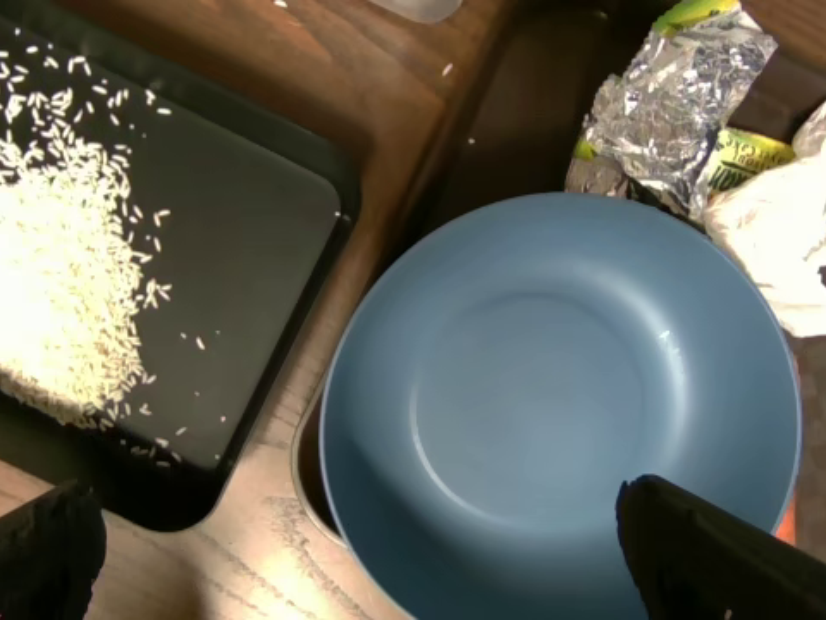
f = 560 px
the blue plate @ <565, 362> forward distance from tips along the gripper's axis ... 16.7 cm
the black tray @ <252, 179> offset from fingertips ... 5.2 cm left, 1.0 cm up and 20.2 cm forward
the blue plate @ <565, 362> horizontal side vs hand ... Right
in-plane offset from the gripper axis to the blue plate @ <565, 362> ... 10.3 cm right and 7.2 cm down
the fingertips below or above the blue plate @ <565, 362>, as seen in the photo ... Below
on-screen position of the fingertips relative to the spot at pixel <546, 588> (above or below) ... Above
